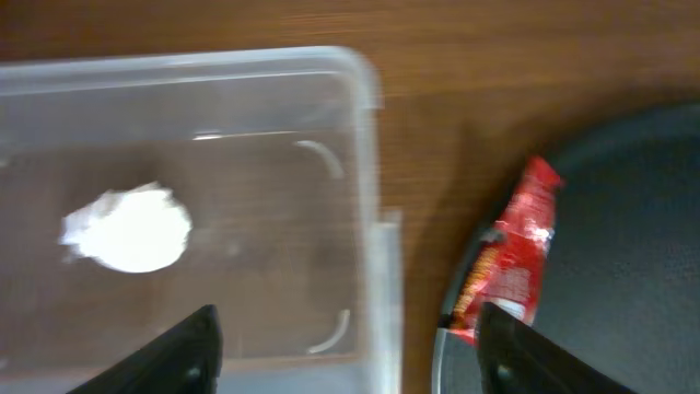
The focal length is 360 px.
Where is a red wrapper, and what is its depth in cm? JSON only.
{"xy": [504, 278], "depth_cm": 22.0}
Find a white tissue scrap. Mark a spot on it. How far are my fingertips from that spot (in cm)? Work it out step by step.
Where the fingertips would meet: pixel (347, 323), depth ~ 9.5 cm
White tissue scrap: pixel (127, 231), depth ~ 21.7 cm
Forward = object depth - fingertip depth = 21.7 - 9.5 = 12.2 cm
Right of the fingertips ~ -13.7 cm
Down from the fingertips ~ -1.3 cm
Total distance = sqrt(forward**2 + right**2 + down**2) = sqrt(12.2**2 + (-13.7)**2 + (-1.3)**2) = 18.4 cm
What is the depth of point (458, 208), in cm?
24.9
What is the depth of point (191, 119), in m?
0.251
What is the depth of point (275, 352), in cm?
24.6
